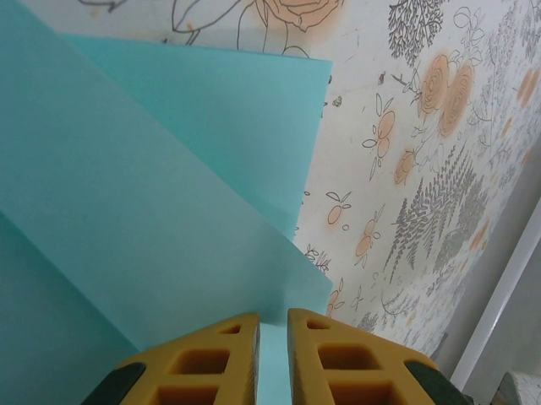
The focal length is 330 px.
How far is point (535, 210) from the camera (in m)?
0.604
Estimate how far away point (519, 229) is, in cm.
61.3
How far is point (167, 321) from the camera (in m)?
0.074
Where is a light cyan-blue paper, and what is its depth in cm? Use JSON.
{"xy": [138, 223], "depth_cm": 6.3}
